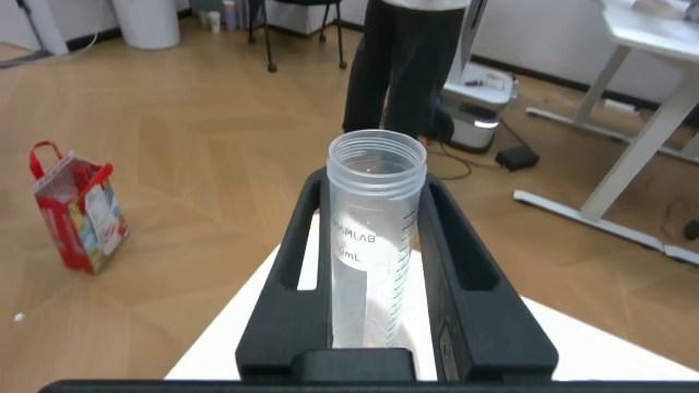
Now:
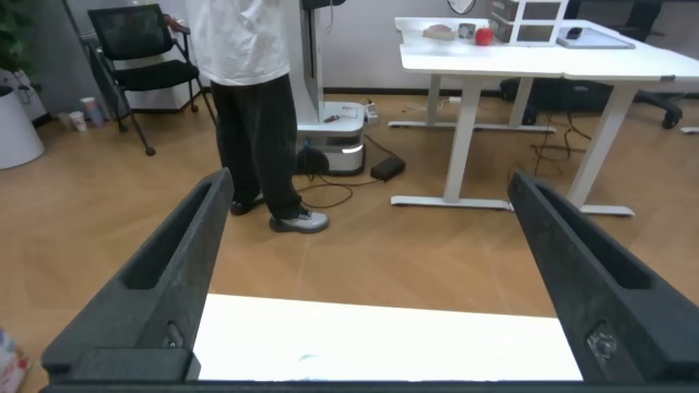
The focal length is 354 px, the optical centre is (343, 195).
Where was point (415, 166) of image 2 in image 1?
[549, 165]
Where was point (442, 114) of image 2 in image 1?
[594, 116]
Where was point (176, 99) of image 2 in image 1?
[308, 23]
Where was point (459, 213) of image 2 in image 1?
[595, 235]
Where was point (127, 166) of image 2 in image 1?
[247, 76]
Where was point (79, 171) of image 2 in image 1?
[204, 69]
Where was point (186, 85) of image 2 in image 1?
[322, 10]
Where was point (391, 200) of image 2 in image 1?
[514, 193]
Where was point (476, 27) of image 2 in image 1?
out of view
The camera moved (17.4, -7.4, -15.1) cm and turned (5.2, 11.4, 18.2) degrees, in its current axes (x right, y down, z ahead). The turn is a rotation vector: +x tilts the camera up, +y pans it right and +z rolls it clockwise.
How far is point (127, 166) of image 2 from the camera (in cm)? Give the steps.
In image 1: (247, 76)
Lens distortion: small
With the camera's turn undone = (247, 76) rotated by (-5.2, -11.4, -18.2) degrees = (140, 151)
Disparity in y = 151 − 166 = -15 px
Pixels from centre = 151 − 195 = -44 px
Depth = (focal length × move down − pixels from centre × move ahead) / disparity = (354 × (-7.4) − (-44) × (-15.1)) / (-15) = (-2619.6 − 664.4) / (-15) = -3284 / (-15) = 218.9 cm
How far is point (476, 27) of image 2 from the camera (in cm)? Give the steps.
In image 1: out of view, so can't triangulate
Estimated depth ≈ 178.8 cm
